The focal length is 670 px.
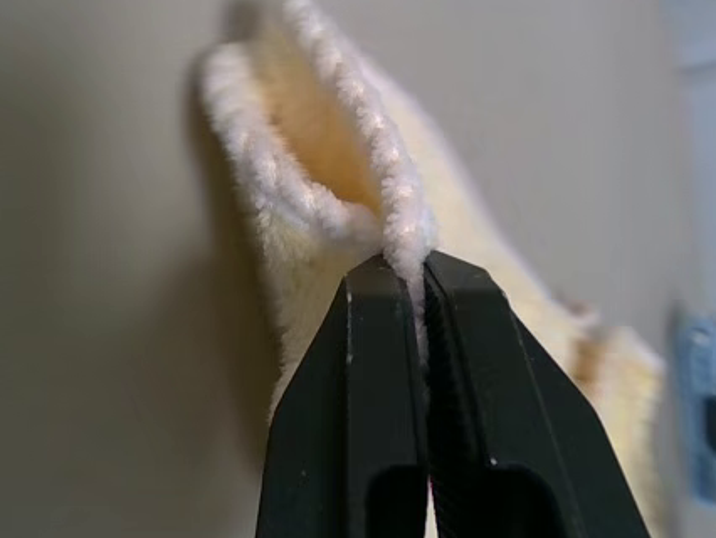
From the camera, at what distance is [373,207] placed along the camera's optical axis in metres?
0.10

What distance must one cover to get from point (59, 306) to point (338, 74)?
0.189 feet

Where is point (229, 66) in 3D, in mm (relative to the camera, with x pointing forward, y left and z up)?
(119, 24, 37)

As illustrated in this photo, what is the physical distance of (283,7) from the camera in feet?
0.40

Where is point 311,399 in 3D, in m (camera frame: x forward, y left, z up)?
(0.069, 0.005, -0.013)

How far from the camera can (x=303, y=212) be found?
0.11 meters

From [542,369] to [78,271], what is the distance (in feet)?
0.22

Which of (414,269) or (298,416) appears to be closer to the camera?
(298,416)

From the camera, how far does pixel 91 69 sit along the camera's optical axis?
0.332 ft

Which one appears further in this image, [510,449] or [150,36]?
[150,36]

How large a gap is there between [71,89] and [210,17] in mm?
39

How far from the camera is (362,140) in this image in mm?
104

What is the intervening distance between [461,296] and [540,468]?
2.3 cm

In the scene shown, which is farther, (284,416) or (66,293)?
(66,293)

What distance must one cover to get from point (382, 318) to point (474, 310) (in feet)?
0.04

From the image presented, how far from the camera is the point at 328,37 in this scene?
11.6cm

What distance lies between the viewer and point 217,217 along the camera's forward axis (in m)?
0.12

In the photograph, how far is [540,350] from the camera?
7.5 cm

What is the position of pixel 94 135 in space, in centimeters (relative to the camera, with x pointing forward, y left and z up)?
(10.2, 4.2, 2.1)

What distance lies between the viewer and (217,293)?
0.388ft
